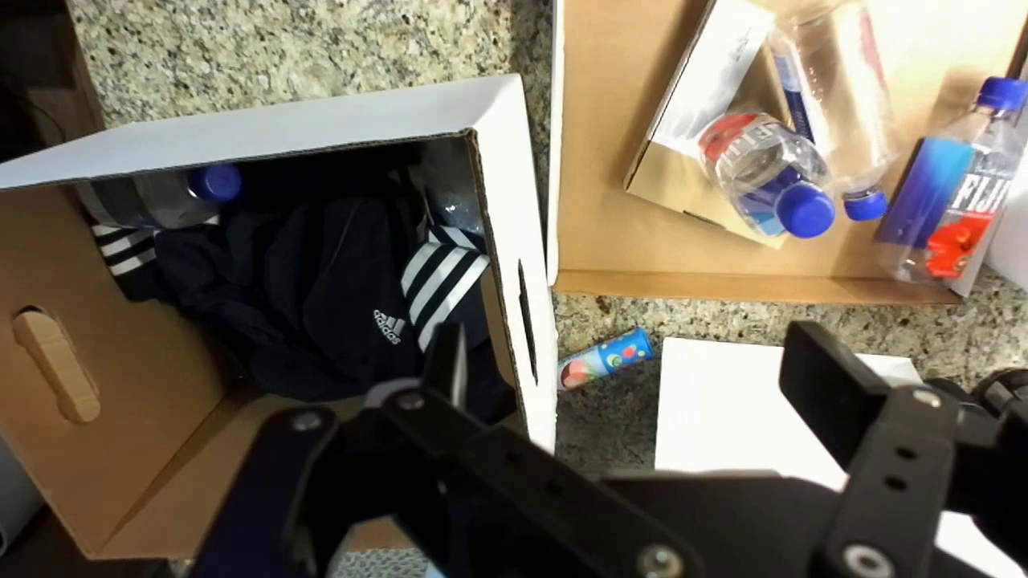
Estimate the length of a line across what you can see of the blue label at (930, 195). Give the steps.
Real span ≈ 4.5 cm
Opposite edges: (903, 182), (949, 205)
Apparent span = sqrt((949 - 903)^2 + (205 - 182)^2) = 51 px
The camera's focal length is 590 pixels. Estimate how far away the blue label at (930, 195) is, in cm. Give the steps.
Depth = focal length * real span / apparent span = 590 * 4.5 / 51 = 52.1 cm
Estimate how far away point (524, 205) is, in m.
0.467
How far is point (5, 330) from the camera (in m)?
0.438
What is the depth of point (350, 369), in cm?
53.3
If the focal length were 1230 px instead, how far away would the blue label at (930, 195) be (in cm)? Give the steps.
Depth = focal length * real span / apparent span = 1230 * 4.5 / 51 = 108.5 cm
